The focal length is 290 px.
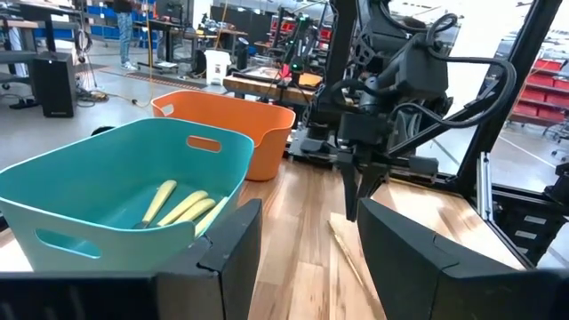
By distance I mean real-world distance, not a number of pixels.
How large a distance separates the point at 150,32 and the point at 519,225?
18.720 feet

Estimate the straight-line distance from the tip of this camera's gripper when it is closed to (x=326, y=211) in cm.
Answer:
42.3

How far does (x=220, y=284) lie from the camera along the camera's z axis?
2.23 inches

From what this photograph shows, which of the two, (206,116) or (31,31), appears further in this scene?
(31,31)

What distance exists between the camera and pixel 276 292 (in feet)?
1.113

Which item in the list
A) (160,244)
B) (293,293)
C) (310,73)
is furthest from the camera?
(310,73)

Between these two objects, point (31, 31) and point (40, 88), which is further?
point (31, 31)

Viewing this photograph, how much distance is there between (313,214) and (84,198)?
339mm

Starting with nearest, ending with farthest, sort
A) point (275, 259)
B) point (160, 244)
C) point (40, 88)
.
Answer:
1. point (160, 244)
2. point (275, 259)
3. point (40, 88)

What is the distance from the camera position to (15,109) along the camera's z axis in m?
2.929

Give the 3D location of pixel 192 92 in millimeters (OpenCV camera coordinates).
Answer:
(-221, -163, 675)

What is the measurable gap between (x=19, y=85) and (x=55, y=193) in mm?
4361

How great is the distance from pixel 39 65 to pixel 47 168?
3.375 metres

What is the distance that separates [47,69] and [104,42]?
299.0cm

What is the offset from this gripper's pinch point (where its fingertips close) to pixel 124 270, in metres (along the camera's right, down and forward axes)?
(-0.147, 0.073, 0.131)

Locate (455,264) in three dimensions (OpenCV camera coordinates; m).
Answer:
(0.035, 0.021, 0.060)

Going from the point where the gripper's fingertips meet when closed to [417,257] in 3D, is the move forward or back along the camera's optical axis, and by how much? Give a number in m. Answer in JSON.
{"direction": "back", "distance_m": 0.042}

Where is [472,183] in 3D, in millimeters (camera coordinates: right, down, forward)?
(432, 50, 663)

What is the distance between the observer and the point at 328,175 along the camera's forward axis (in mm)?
667

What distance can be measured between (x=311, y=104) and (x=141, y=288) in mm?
664

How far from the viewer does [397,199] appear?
1.999 ft

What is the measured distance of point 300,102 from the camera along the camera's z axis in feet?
5.513

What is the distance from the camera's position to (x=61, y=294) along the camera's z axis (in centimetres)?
3.4

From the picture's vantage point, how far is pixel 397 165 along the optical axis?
371 mm

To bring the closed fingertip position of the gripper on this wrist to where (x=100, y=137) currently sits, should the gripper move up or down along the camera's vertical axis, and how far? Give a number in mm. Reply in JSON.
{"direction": "up", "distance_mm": 51}

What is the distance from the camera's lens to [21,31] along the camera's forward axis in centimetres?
315.7
